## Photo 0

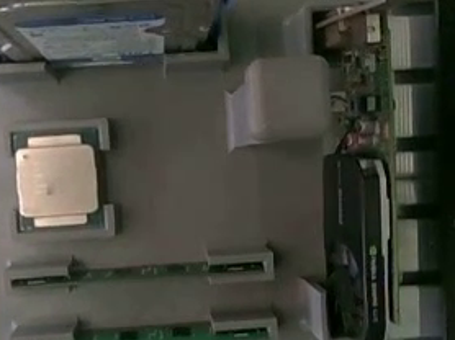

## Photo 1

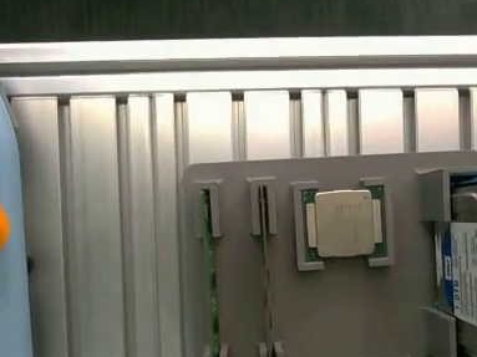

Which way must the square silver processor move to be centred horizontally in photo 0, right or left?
right
